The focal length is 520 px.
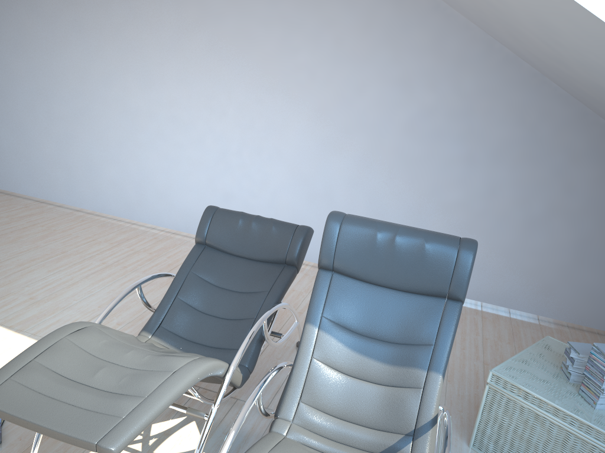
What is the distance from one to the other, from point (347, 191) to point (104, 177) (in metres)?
2.73

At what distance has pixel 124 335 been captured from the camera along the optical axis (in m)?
2.49

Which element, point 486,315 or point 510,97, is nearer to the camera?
point 510,97

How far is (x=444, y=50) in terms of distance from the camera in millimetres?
4421

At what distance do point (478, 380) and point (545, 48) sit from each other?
7.21 feet

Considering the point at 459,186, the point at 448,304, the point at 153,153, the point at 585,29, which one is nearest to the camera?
the point at 585,29

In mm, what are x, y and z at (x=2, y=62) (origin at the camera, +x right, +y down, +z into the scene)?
(-3323, -1823, 5806)

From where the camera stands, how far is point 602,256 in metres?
4.45

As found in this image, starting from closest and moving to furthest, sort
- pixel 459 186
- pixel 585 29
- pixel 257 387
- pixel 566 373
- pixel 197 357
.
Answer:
1. pixel 585 29
2. pixel 257 387
3. pixel 197 357
4. pixel 566 373
5. pixel 459 186

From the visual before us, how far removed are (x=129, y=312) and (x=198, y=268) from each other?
39.5 inches

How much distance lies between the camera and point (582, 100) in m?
4.01

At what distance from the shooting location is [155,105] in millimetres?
5374

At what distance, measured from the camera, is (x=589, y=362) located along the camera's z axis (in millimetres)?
2641

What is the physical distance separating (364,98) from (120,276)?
266 centimetres

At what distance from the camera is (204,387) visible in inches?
126

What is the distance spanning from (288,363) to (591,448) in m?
1.49

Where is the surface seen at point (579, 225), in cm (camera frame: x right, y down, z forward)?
(235, -1, 445)

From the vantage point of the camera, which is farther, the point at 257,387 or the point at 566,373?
the point at 566,373

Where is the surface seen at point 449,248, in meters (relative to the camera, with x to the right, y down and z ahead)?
(0.69, 0.10, 2.45)

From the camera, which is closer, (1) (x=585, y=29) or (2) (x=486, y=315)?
(1) (x=585, y=29)

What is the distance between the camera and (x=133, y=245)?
5.22m

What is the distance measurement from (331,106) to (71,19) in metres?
2.90

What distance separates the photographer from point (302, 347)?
8.07ft
